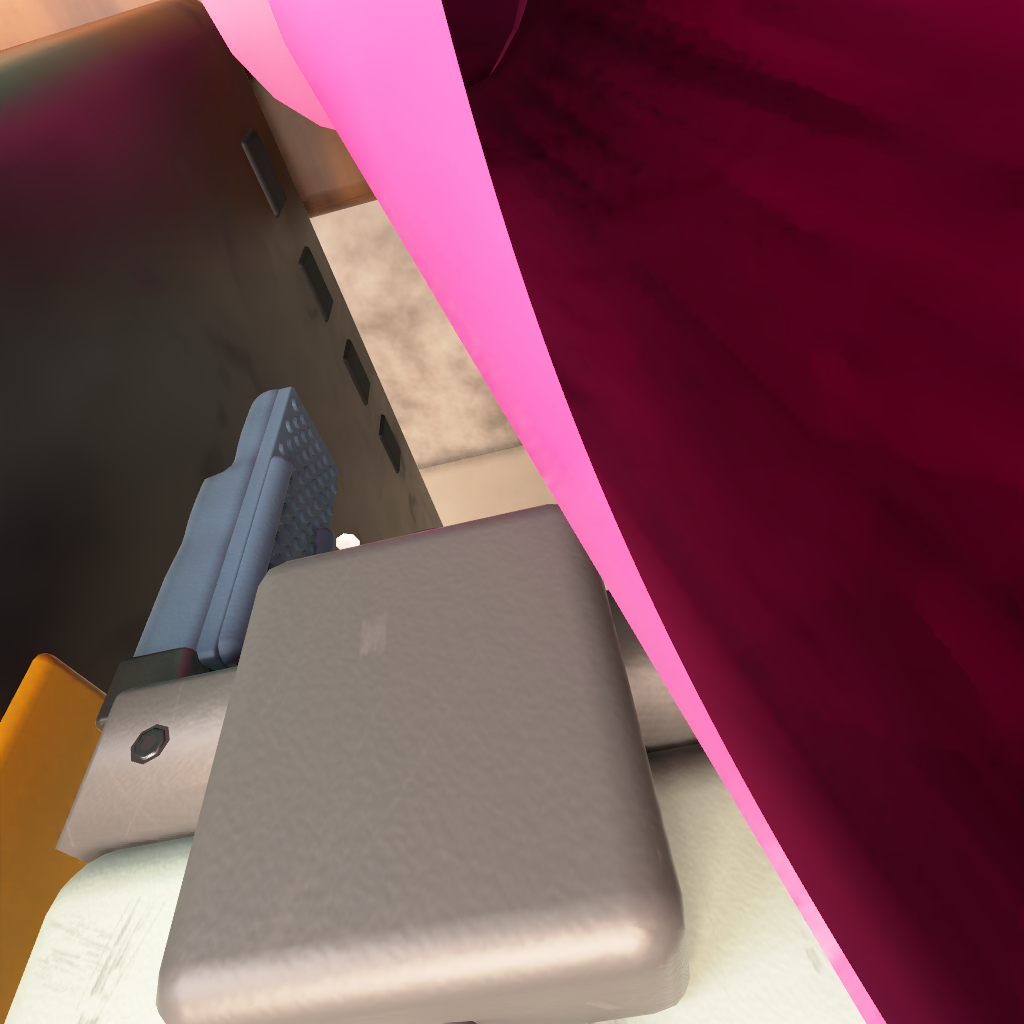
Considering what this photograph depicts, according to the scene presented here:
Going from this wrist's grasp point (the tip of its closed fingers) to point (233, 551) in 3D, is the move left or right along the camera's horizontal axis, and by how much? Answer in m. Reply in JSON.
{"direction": "left", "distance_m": 0.042}

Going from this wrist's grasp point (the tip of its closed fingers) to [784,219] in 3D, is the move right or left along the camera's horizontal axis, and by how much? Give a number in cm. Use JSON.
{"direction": "right", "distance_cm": 5.0}

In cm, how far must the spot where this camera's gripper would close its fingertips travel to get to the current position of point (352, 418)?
17.3

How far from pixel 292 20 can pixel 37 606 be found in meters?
0.10

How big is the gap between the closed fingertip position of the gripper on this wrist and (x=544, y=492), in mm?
1081

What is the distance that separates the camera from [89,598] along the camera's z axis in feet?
0.40

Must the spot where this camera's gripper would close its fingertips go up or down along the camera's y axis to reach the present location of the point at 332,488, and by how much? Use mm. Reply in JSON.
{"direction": "down", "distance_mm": 24}

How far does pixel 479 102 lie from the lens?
19.4cm

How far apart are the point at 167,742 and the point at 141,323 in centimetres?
12.5

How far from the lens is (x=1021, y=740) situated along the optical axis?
45mm

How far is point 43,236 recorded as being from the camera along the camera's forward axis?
132 mm

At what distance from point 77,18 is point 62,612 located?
289 mm

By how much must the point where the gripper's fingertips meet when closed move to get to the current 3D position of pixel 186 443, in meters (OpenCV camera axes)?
(-0.078, 0.012, 0.011)

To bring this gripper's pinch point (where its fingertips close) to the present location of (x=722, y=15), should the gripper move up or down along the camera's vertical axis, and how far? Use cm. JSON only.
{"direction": "up", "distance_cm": 6.4}

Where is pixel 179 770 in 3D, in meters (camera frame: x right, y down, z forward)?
(-0.037, 0.029, 0.071)

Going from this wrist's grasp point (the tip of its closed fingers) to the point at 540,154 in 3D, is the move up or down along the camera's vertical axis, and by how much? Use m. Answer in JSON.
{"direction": "up", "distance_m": 0.054}

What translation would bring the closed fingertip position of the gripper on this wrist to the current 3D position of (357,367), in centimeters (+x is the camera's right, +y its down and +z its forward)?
(-7.4, -4.7, 17.7)

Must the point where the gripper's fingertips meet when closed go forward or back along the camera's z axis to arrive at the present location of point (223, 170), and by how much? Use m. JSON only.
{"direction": "forward", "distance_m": 0.071}

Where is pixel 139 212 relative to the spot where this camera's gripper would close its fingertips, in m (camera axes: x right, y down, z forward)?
(-0.092, -0.050, 0.013)

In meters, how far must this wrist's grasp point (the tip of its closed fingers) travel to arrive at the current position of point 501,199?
0.04
